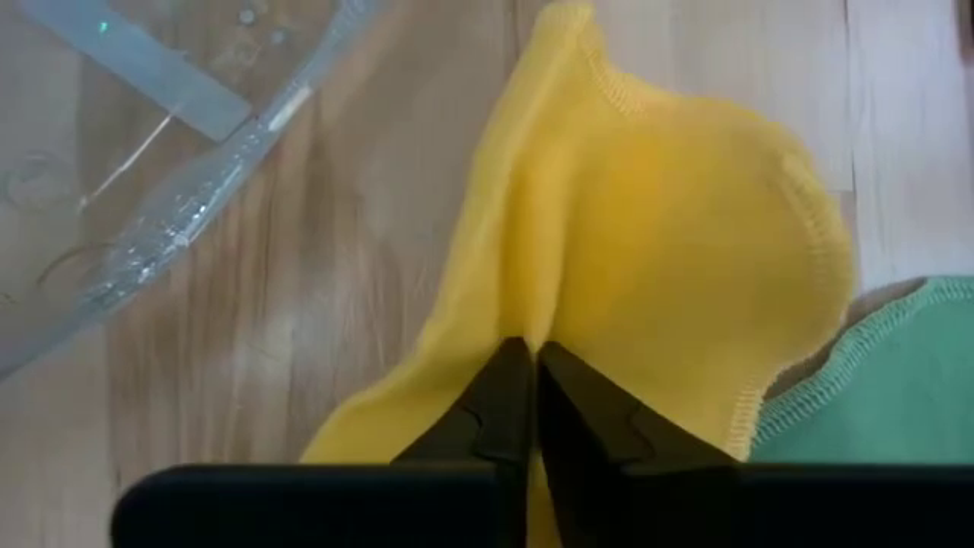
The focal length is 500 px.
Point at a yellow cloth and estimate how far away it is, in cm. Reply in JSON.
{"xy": [650, 248], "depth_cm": 11.1}
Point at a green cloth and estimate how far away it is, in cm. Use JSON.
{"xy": [880, 410], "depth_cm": 11.4}
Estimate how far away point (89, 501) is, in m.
0.103
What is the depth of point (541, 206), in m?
0.106
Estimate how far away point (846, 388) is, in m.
0.113
